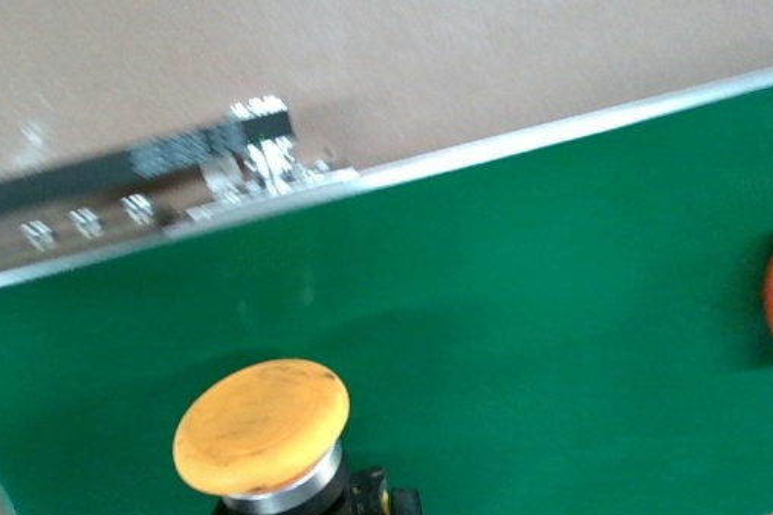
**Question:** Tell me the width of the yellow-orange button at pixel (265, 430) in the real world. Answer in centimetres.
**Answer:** about 3.8 centimetres

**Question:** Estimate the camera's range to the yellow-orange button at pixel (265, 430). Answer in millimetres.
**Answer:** about 121 millimetres

